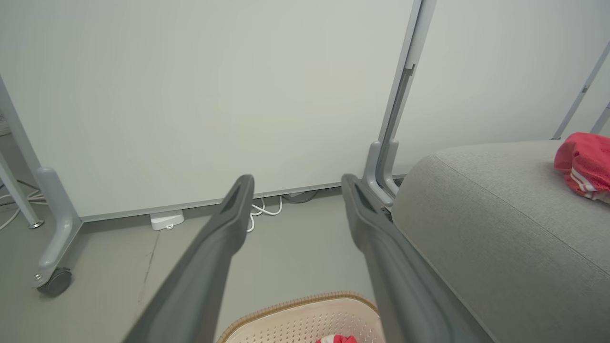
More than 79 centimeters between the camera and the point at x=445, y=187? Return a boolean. false
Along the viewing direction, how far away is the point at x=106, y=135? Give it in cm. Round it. 55 centimeters
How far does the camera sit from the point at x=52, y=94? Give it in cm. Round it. 47 centimeters
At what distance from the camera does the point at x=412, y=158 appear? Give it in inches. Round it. 37 inches
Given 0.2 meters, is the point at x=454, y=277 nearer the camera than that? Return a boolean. false
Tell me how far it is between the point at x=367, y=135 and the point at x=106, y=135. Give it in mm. 744 millimeters
